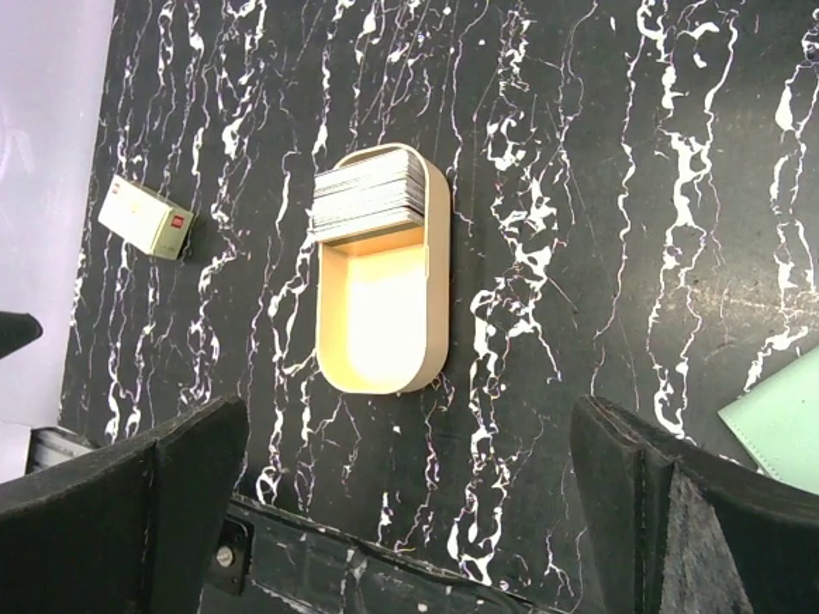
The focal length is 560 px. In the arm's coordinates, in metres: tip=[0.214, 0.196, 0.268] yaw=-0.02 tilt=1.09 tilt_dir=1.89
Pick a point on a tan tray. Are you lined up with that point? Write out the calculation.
Tan tray: pixel (382, 285)
Where the gripper would land if it went straight down: (620, 403)
Gap right in the image ≈ -0.186 m
Gap up in the image ≈ 0.097 m
Image right, in the arm's axes = (cos(yaw), sin(yaw)) = (cos(-0.02), sin(-0.02)) = (1.000, -0.020)
Image up, in the arm's axes = (-sin(yaw), cos(yaw)) = (0.020, 1.000)
Move = gap right × image right + gap up × image up = -0.186 × (1.000, -0.020) + 0.097 × (0.020, 1.000) = (-0.184, 0.101) m
Target = tip + move = (0.214, 0.196) + (-0.184, 0.101) = (0.030, 0.297) m
Length of the move = √((-0.184)² + 0.101²) = 0.210 m
Lined up (within 0.02 m)? 0.210 ≥ 0.02, so no
